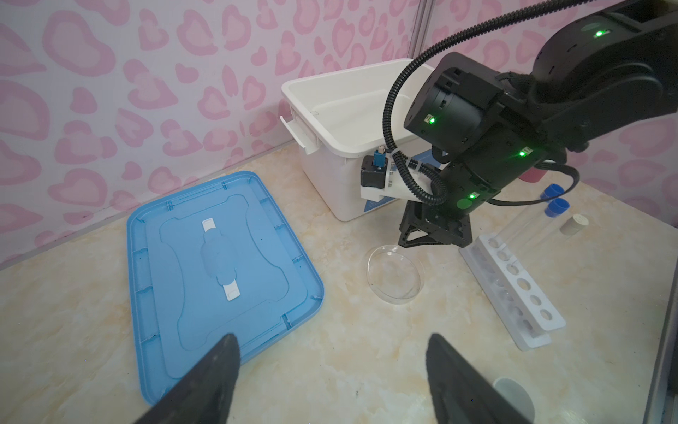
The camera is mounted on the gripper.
> Determine if the end effector, advanced 60 cm along its pointing direction, would still be short of the petri dish at (x=394, y=265). (yes/no)
no
> Along the approach axis only, how far from the fingertips to the blue lid at (x=222, y=271)?
23.9 cm
> Tell me the sideways distance I'd have to cover to line up with the petri dish at (x=394, y=265).
11.3 cm to the right
> How far should you strafe to line up with the blue lid at (x=222, y=271)?
16.7 cm to the left
